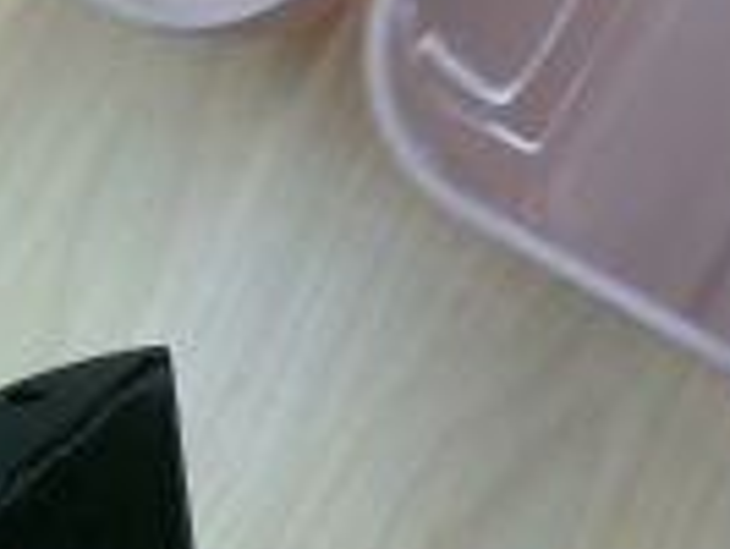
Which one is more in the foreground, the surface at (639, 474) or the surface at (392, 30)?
The surface at (392, 30).
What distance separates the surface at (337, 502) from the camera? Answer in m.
Approx. 0.293 m.
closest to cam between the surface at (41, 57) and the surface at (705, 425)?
The surface at (705, 425).
